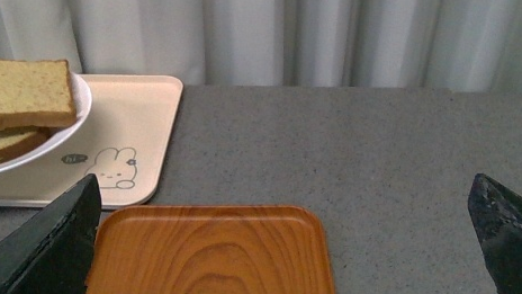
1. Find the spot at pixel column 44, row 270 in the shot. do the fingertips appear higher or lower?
Higher
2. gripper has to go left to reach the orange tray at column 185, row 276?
Yes
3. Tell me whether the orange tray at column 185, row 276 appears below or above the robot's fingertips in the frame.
Below
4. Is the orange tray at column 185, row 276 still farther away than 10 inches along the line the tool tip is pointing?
No
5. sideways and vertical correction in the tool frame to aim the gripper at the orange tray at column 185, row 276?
2.2 inches to the left, then 11.0 inches down
